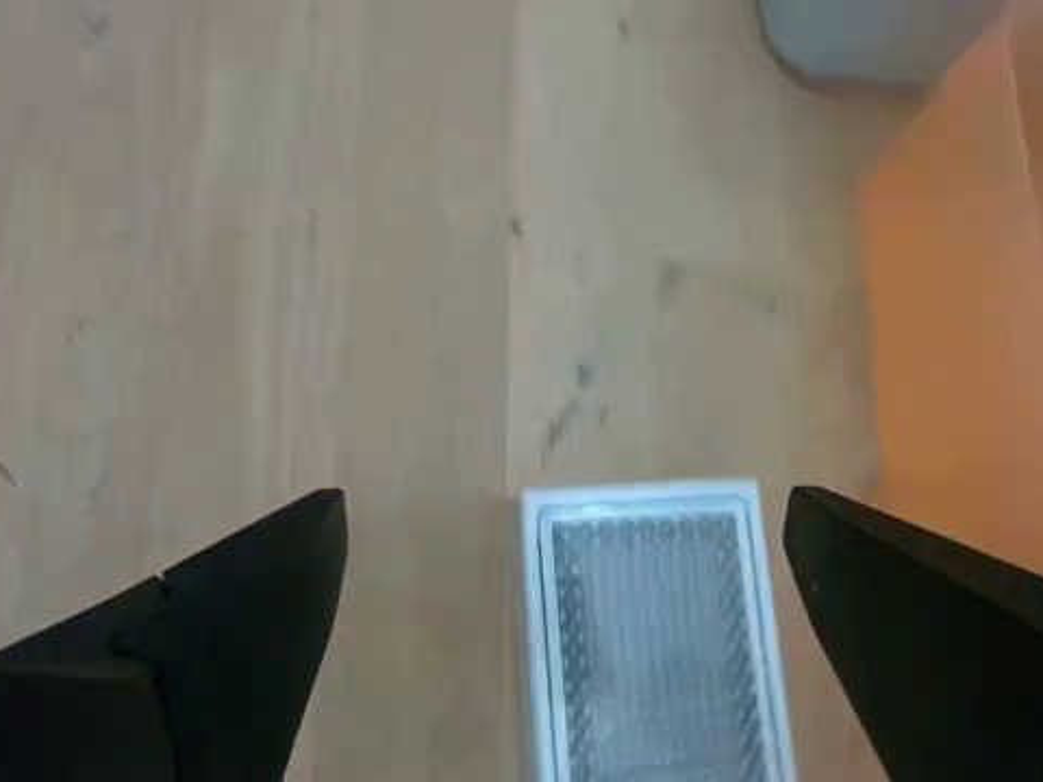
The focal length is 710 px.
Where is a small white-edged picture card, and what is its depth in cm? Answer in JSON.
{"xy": [646, 631], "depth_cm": 17.6}
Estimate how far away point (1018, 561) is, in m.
0.16
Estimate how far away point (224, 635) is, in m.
0.07
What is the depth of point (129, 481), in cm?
17.9
